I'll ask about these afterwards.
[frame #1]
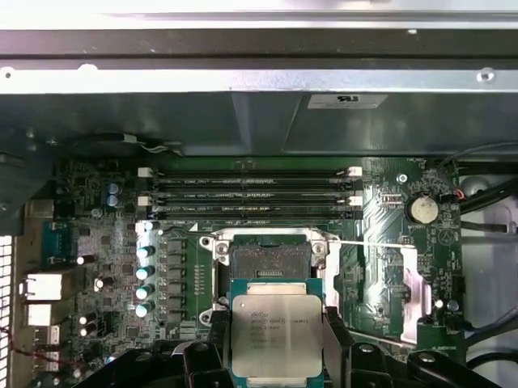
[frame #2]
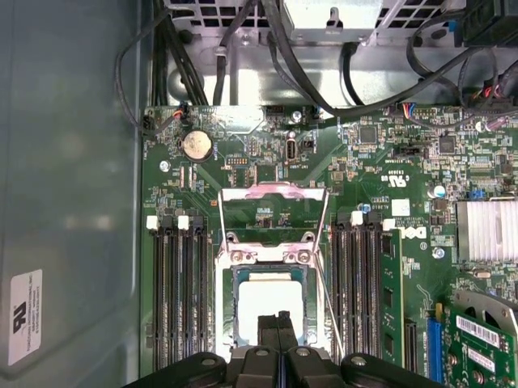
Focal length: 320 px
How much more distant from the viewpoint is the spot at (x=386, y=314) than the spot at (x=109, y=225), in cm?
2.9 centimeters

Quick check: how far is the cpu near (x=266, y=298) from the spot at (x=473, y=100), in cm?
20.5 centimeters

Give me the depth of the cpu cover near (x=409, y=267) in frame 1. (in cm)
19.2 centimeters

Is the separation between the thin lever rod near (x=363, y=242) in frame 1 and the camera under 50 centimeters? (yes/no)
yes

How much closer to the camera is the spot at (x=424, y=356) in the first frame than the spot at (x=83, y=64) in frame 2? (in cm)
5.1 centimeters

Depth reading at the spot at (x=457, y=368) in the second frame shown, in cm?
19.8 centimeters

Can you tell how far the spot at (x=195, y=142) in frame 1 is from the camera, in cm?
20.4 centimeters

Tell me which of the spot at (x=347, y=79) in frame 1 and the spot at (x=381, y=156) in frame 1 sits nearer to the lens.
the spot at (x=347, y=79) in frame 1

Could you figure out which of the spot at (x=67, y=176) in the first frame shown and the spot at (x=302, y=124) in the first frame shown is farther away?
the spot at (x=67, y=176) in the first frame shown

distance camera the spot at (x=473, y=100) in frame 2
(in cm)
23.0 centimeters

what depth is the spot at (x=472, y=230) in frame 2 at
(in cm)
22.0 centimeters

